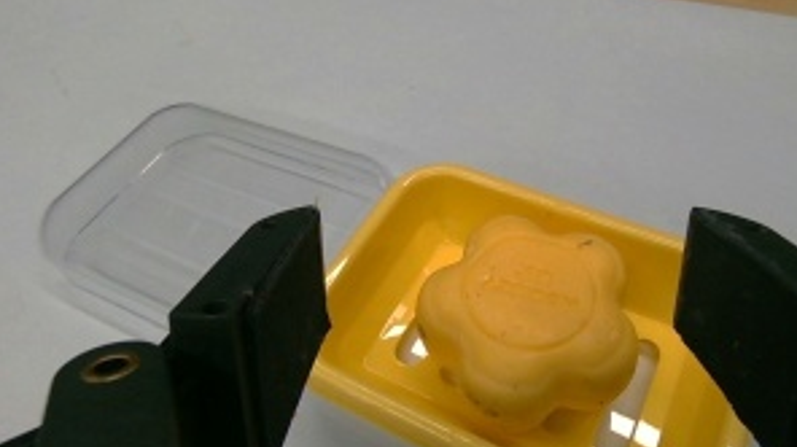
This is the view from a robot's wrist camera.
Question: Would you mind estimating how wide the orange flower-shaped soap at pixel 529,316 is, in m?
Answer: 0.062

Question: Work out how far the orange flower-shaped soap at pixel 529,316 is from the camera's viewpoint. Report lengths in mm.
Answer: 160

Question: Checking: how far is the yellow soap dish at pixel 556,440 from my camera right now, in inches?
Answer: 6.9

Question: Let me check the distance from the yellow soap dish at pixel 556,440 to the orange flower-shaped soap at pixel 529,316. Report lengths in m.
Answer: 0.044

